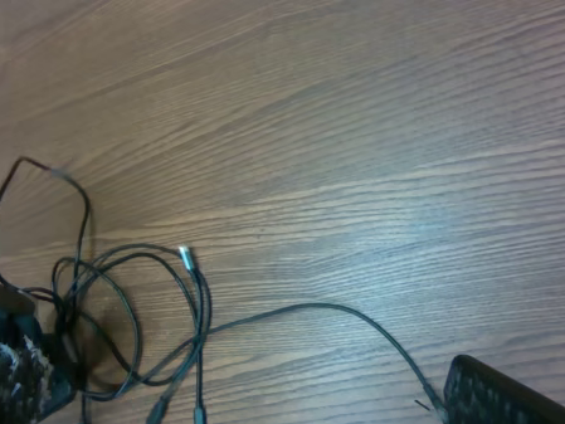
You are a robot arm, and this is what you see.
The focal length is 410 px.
- need the TCP aimed at the small plug at (198,409), camera frame up or down?
- In the picture, down.
- Would you say the small plug at (198,409) is left or right of the gripper?
- Hmm, left.
- how far till the fingertips are even with the small plug at (198,409)
In centimetres, please.
- Around 23.9 cm to go.
